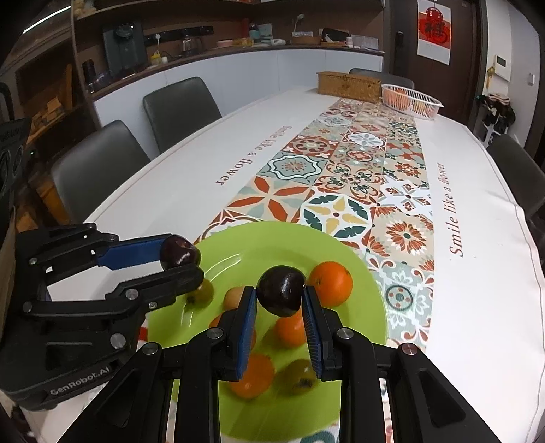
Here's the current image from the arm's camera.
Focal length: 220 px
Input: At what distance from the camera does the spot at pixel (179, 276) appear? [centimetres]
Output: 11.1 centimetres
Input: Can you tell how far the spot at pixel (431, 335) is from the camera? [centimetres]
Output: 15.1 centimetres
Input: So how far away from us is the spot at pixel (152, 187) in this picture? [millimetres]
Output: 381 millimetres
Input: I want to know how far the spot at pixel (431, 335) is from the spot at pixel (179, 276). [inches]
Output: 9.0 inches
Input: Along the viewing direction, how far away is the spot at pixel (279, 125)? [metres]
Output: 0.527 metres
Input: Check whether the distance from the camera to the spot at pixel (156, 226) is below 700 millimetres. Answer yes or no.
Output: yes
